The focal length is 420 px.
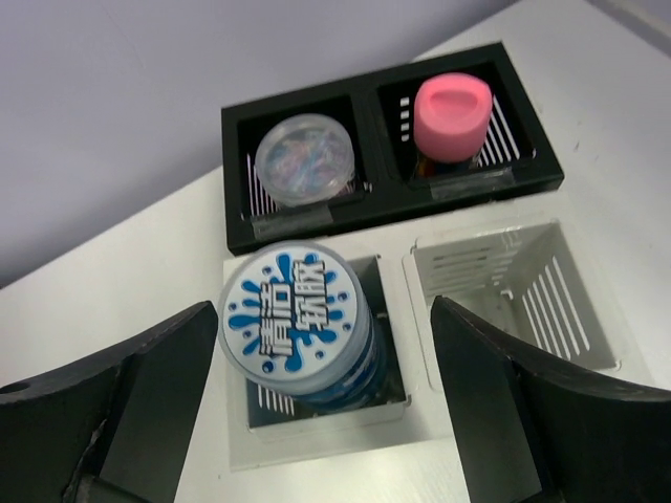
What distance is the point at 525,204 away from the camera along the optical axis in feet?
0.703

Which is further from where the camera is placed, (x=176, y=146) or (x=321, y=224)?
(x=176, y=146)

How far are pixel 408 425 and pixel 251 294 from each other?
0.290 feet

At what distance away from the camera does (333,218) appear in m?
0.228

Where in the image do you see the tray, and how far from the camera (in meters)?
(372, 141), 0.245 meters

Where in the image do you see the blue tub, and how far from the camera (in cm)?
[294, 314], 17.1 cm

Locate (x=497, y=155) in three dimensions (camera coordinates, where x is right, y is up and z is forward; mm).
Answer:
(93, 58, 240)

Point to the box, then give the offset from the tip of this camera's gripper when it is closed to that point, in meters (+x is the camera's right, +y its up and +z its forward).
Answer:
(404,336), offset (0.036, -0.019, 0.045)

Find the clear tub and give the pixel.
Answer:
[305, 157]

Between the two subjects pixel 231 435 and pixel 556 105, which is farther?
pixel 556 105

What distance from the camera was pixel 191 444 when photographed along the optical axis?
316 millimetres

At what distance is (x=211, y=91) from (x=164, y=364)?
0.332 m

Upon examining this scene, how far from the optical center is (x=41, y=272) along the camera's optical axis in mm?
409

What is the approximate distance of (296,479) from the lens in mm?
294

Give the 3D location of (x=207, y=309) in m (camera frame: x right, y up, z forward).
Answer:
(-0.043, -0.018, 0.138)

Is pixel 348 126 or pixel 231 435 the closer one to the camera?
pixel 231 435

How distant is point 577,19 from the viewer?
43.0cm

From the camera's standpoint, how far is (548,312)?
235mm

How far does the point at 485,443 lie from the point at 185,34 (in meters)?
0.353

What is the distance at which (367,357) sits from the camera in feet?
0.609

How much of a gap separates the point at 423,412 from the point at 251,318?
0.085 m
